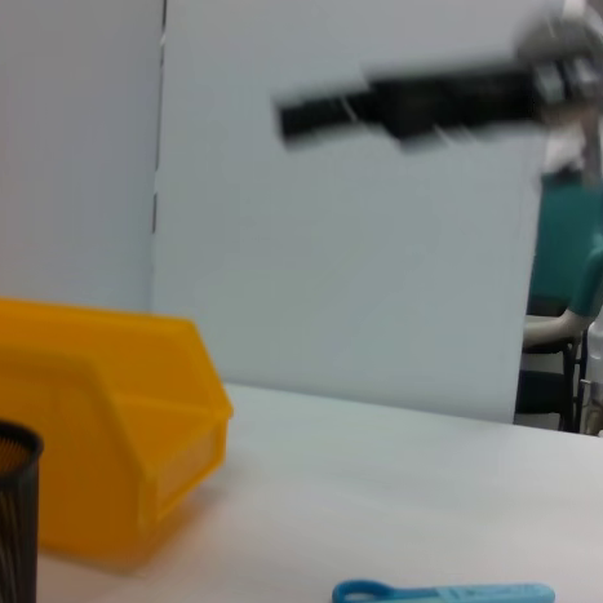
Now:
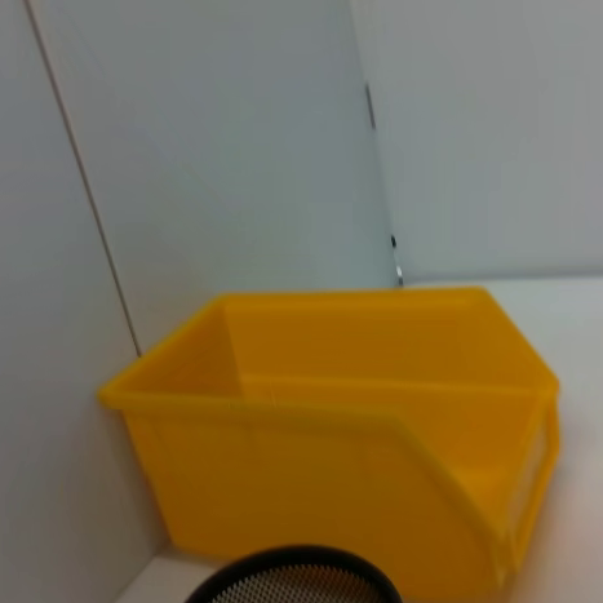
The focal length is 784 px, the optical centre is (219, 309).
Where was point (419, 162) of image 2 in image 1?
[183, 268]
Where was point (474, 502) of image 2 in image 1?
[133, 444]
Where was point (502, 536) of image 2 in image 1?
[149, 478]
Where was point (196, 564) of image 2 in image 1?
out of view
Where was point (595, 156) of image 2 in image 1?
[315, 294]
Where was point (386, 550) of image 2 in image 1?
[55, 495]
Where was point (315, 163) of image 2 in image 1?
[94, 233]
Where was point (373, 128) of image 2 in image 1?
[153, 231]
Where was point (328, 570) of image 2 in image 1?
out of view
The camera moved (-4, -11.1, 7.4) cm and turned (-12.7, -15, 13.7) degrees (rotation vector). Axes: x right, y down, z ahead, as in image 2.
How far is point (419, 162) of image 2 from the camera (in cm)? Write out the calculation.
Same point in image 1: (183, 268)
Lens distortion: small
With the camera's turn undone = (183, 268) rotated by (12.7, 15, -13.7) degrees = (361, 72)
Shift in y = 72 - 162 = -90 px
Pixels from centre = 72 - 309 = -237 px
Depth = (focal length × move down - pixels from centre × move ahead) / shift = (784 × (-11.1) - (-237) × 7.4) / (-90) = (-8702.4 - (-1753.8)) / (-90) = -6948.6 / (-90) = 77.2 cm
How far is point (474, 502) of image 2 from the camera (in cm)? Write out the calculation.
Same point in image 1: (133, 444)
Lens distortion: small
With the camera's turn undone = (133, 444) rotated by (12.7, 15, -13.7) degrees = (352, 262)
Shift in y = 262 - 502 = -240 px
Pixels from centre = 262 - 309 = -47 px
Depth = (focal length × move down - pixels from centre × move ahead) / shift = (784 × (-11.1) - (-47) × 7.4) / (-240) = (-8702.4 - (-347.8)) / (-240) = -8354.6 / (-240) = 34.8 cm
